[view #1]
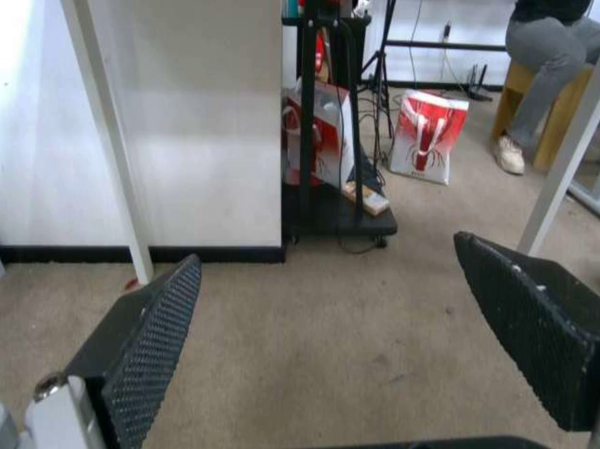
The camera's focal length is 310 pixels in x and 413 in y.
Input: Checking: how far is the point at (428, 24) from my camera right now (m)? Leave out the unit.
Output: 2.639
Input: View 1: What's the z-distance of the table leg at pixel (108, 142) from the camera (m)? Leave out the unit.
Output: 0.737
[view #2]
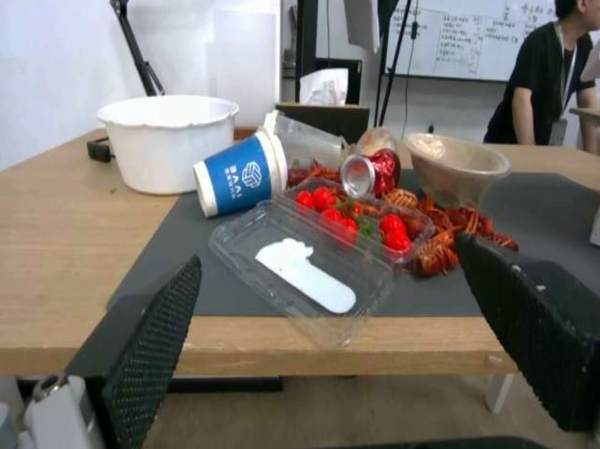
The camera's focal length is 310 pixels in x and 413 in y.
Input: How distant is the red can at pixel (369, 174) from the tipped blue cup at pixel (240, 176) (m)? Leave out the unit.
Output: 0.178
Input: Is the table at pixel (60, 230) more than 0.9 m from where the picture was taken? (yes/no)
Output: no
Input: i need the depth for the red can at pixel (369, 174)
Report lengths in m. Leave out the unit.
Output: 0.428
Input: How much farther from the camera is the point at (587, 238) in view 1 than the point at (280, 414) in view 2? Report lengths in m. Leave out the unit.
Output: 0.185
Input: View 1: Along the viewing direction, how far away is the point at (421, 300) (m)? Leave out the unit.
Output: 0.939
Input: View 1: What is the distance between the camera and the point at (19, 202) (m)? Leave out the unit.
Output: 0.893
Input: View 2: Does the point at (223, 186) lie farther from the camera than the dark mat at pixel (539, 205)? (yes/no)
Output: no
